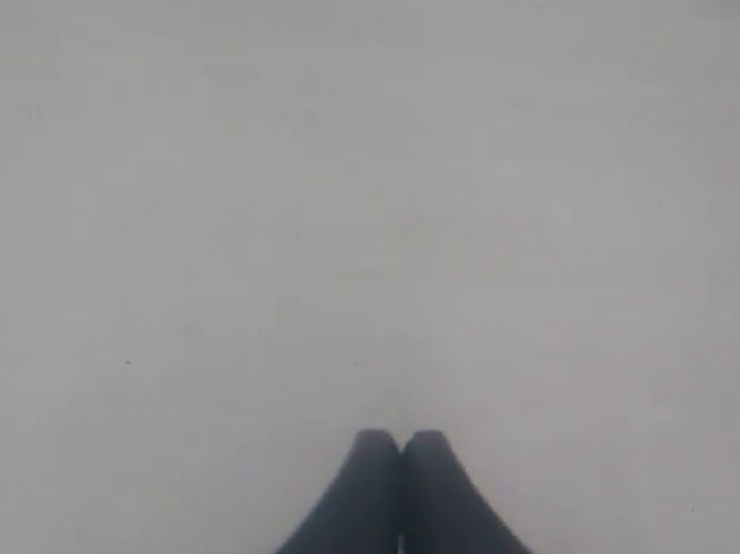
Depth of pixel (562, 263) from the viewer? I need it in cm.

About 33.7 cm

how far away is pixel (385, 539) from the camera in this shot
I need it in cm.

About 8.4 cm

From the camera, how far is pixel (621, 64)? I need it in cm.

About 40.7 cm

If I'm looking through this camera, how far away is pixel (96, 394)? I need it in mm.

About 288 mm

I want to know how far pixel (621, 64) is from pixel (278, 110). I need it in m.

About 0.171 m

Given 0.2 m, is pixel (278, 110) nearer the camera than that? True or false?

False

